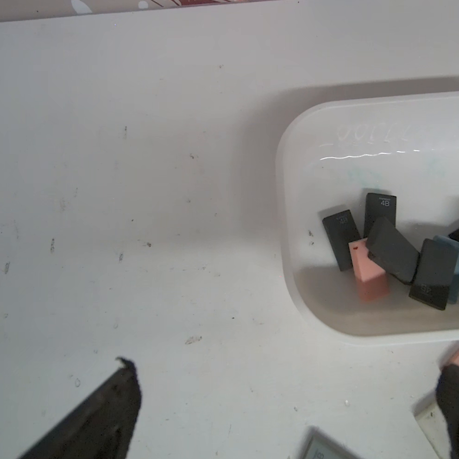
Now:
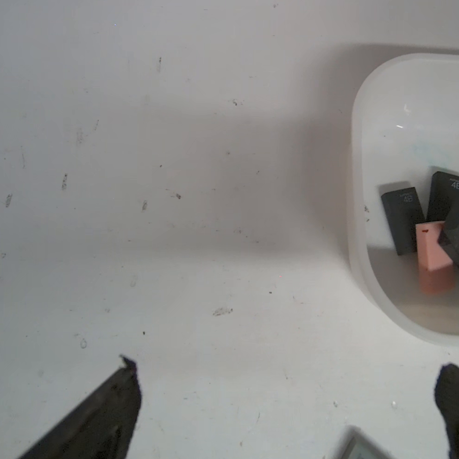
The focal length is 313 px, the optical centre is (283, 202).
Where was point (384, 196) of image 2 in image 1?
[324, 220]
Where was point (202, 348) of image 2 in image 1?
[177, 374]
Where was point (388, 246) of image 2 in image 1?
[332, 263]
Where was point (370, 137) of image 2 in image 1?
[309, 170]
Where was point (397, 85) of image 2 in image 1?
[317, 129]
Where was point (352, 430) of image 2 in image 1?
[312, 430]
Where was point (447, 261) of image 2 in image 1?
[379, 271]
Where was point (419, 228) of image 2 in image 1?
[351, 246]
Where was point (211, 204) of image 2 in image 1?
[177, 248]
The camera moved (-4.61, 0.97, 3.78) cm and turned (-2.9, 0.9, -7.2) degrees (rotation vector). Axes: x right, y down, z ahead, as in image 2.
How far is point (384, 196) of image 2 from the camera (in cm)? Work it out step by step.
In image 1: (324, 220)
Lens distortion: small
With the camera's turn undone = (324, 220) rotated by (2.9, -0.9, 7.2) degrees = (317, 209)
Disparity in x = 317 - 384 = -67 px
Pixels from centre = 317 - 283 = 34 px
Depth = (focal length * move right - pixels from centre * move ahead) / disparity = (313 * (-4.61) - 34 * 3.78) / (-67) = (-1442.93 - 128.52) / (-67) = -1571.45 / (-67) = 23.5 cm
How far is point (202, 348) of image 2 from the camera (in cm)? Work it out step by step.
In image 1: (177, 374)
Lens distortion: small, but non-square pixels can throw off triangulation
Estimated depth ~ 20.9 cm
